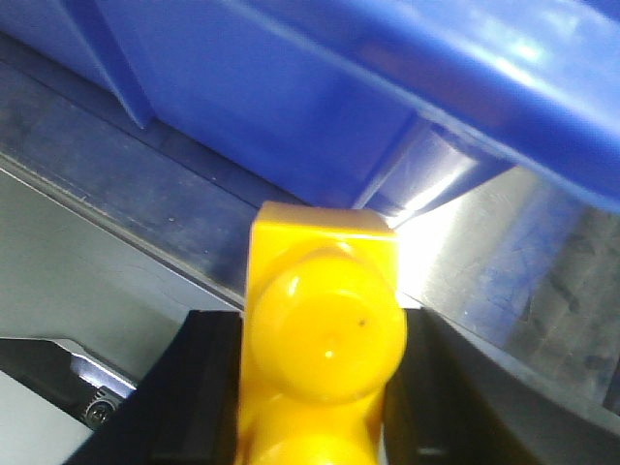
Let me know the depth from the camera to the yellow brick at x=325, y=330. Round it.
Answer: ~3 inches
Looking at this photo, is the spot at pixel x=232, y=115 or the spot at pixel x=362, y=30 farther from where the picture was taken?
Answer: The spot at pixel x=232, y=115
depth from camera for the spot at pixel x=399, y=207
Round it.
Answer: ~6 inches
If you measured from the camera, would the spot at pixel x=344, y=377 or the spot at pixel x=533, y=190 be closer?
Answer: The spot at pixel x=344, y=377
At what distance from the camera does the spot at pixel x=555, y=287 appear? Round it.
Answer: ~9 inches
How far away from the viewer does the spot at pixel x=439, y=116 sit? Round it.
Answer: ~3 inches
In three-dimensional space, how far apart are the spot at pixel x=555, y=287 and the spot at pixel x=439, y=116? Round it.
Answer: ~8 inches
